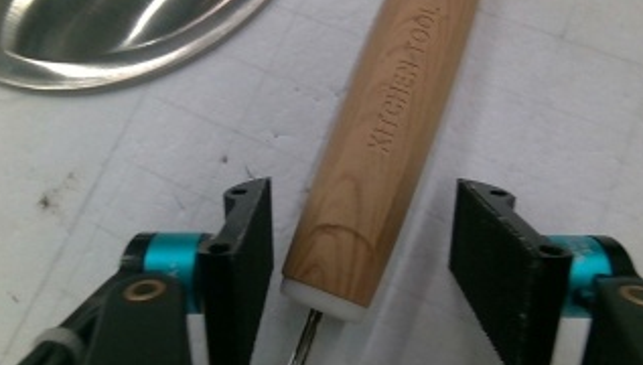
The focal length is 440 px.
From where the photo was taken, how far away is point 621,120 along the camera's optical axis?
4.49 inches

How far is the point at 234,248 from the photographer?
7.1 cm

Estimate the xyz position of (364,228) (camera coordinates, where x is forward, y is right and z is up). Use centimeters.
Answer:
(9.5, 0.9, -1.0)

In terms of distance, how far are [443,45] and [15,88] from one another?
0.126 m

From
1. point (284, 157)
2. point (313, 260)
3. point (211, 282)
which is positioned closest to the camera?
point (211, 282)

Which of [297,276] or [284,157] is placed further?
[284,157]

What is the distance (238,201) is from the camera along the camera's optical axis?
8.8 centimetres

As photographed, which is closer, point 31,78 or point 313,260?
point 313,260

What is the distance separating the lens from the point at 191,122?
0.412 ft

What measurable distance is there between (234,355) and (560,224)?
8.5 cm

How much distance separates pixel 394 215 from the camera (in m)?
0.098

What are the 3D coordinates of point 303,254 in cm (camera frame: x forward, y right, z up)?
(9.5, -0.4, -1.6)

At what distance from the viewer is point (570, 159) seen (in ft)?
0.371

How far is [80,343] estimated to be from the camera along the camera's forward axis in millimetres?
63

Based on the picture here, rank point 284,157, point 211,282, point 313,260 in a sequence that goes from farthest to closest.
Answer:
point 284,157 > point 313,260 > point 211,282

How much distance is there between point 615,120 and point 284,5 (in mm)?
96

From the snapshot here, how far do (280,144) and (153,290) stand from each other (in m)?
0.064

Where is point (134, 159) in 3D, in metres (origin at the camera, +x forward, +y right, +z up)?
(0.125, -0.053, 0.007)

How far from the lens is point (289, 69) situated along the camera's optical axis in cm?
12.6

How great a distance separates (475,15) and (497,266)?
79 millimetres

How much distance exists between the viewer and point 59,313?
0.117 metres

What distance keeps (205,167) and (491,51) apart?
8.5cm

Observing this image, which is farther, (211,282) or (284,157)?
(284,157)
